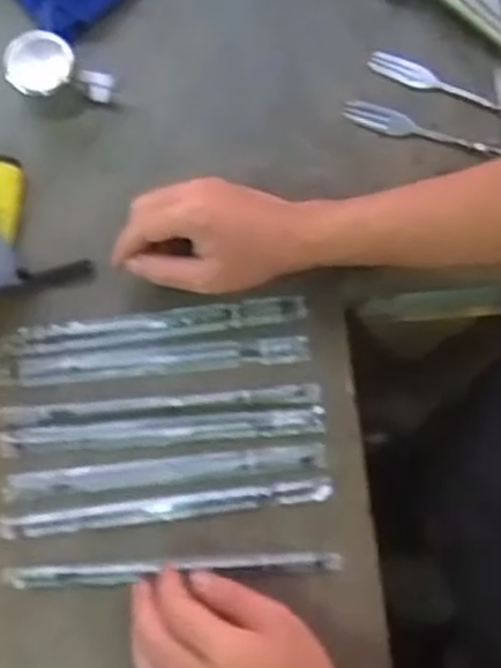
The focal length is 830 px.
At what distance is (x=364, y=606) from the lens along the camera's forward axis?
574mm

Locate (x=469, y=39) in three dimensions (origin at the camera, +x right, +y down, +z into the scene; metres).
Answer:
(0.173, -0.232, 0.618)

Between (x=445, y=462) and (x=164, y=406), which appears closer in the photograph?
(x=164, y=406)

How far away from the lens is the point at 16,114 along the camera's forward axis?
2.011 feet

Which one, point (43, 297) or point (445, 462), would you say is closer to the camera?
point (43, 297)

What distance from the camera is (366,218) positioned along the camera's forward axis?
1.771 ft

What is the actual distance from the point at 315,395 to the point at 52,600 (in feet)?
0.693

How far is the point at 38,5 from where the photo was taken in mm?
624

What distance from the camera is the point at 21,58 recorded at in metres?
0.581

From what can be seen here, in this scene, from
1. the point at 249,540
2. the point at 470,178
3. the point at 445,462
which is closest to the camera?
the point at 470,178

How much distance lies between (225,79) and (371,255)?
198 mm

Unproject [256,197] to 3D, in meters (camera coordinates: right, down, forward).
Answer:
(0.004, -0.095, 0.568)

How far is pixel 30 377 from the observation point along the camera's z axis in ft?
1.953

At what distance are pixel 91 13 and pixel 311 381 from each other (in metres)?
0.332

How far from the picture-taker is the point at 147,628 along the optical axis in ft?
1.755

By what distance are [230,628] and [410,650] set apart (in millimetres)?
822

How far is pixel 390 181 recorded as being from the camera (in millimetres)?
612

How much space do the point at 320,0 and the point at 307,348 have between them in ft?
0.926

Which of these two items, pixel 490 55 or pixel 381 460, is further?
pixel 381 460

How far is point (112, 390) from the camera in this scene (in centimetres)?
58.8

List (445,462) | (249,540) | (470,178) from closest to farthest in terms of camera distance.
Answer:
(470,178) → (249,540) → (445,462)

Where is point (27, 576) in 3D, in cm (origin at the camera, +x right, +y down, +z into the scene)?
(-14.1, 15.1, 57.4)

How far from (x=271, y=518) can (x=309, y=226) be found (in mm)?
195
